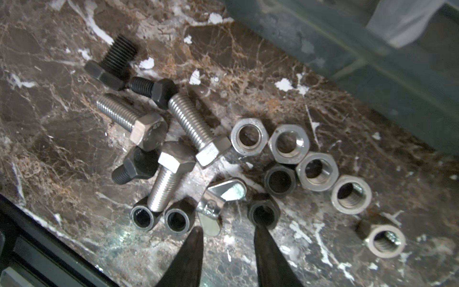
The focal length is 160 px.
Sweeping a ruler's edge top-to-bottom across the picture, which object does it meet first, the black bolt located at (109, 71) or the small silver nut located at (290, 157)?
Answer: The black bolt
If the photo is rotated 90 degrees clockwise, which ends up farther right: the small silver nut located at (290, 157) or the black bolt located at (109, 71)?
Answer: The black bolt
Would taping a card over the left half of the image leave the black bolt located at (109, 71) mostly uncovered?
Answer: No
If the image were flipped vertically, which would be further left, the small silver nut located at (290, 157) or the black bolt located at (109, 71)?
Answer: The black bolt
